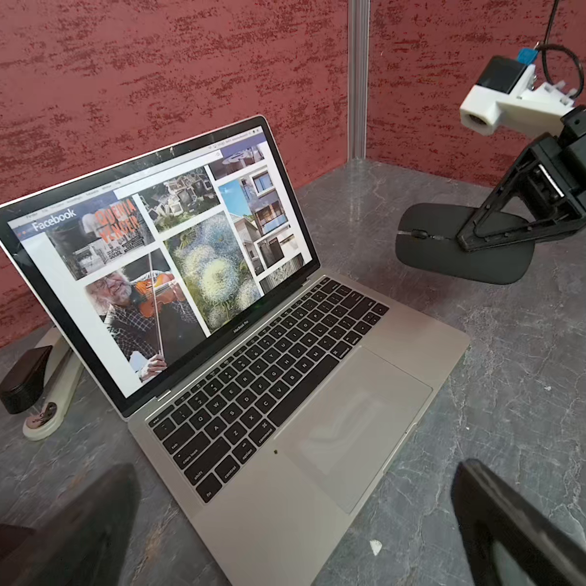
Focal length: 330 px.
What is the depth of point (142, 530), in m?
0.261
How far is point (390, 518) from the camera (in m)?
0.251
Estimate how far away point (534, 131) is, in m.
0.266
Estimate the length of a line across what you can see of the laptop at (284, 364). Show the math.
Actual size ≈ 35.7 cm
Edge pixels: (140, 155), (371, 491)
Size in the image = √((371 - 140)² + (491 - 155)²) = 408 px
